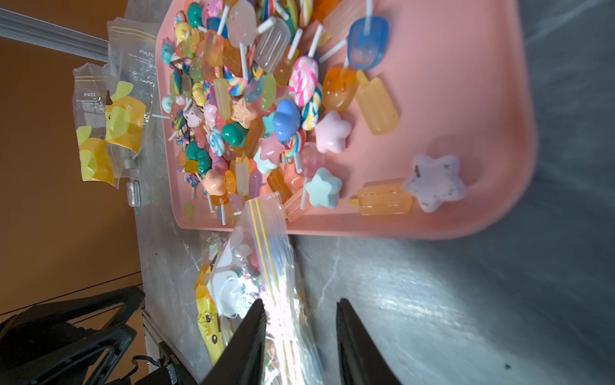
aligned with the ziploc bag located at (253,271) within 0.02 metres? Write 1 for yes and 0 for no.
0

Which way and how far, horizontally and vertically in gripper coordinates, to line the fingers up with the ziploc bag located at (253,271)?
Left 0.035 metres, down 0.031 metres.

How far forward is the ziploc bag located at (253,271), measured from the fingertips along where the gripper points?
0.050 metres.

